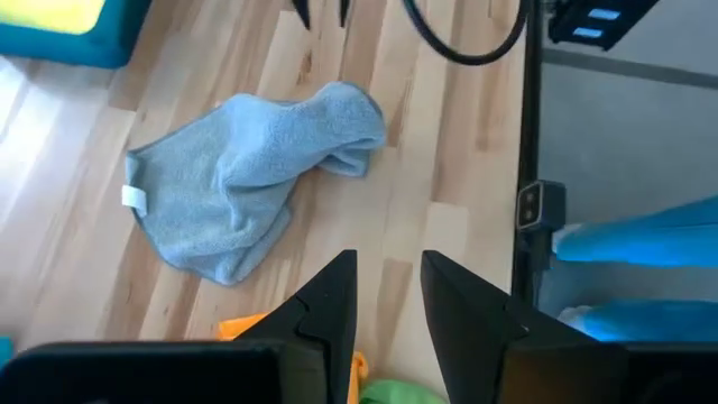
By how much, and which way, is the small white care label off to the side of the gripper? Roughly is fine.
0.25 m to the left
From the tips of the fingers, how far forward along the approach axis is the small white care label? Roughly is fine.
0.26 m
